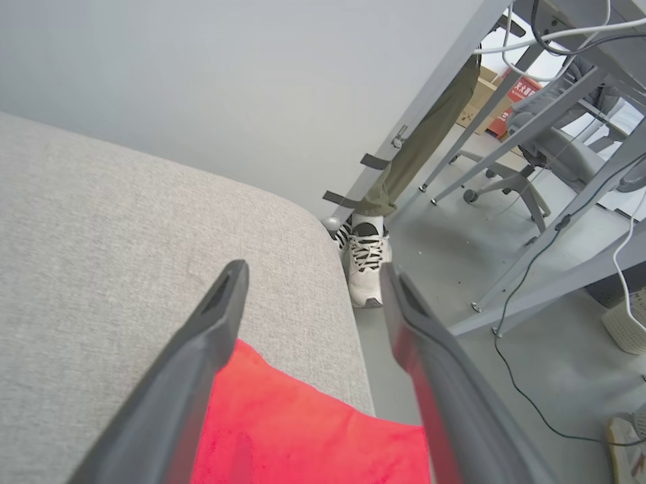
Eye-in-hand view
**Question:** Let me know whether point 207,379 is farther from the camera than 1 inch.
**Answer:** yes

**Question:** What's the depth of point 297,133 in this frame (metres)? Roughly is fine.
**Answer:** 0.51 metres

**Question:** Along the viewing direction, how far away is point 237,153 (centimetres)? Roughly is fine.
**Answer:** 53 centimetres

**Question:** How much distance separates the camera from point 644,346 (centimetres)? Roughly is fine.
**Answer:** 163 centimetres

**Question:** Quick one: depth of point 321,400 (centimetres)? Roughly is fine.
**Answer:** 25 centimetres

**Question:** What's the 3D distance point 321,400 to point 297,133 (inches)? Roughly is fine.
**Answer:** 15 inches

